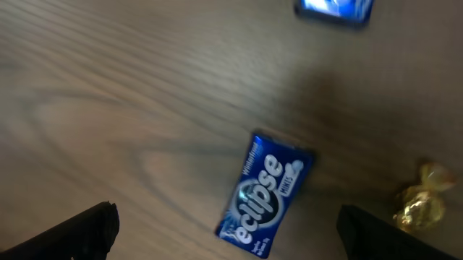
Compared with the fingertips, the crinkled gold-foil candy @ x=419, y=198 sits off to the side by 0.108 metres right.
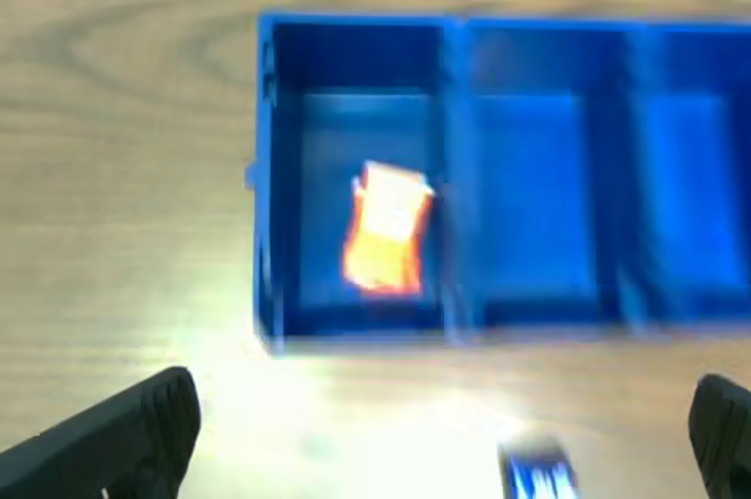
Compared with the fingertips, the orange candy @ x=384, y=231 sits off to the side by 0.039 metres left.
